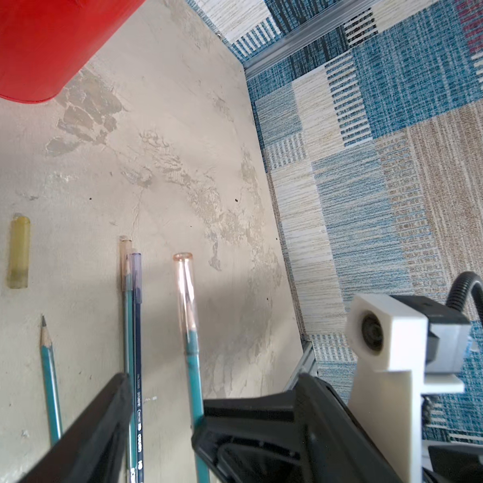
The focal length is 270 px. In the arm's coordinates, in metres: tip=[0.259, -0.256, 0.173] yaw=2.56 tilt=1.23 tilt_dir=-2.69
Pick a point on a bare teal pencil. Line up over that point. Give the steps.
Bare teal pencil: pixel (47, 349)
Where the gripper would land: (14, 385)
Error right in the picture: about 0.012 m
Error up in the picture: about 0.021 m
Picture right, in the arm's axes = (cos(yaw), sin(yaw)) = (cos(2.56), sin(2.56)) = (-0.836, 0.549)
Picture up, in the arm's axes = (-sin(yaw), cos(yaw)) = (-0.549, -0.836)
Move = error right * picture right + error up * picture up = 0.012 * (-0.836, 0.549) + 0.021 * (-0.549, -0.836) = (-0.022, -0.011) m
Target = tip + move = (0.259, -0.256) + (-0.022, -0.011) = (0.237, -0.267) m
Length of the move = sqrt((-0.022)^2 + (-0.011)^2) = 0.025 m
Already lined up (within 0.02 m)? 0.025 >= 0.02, so no
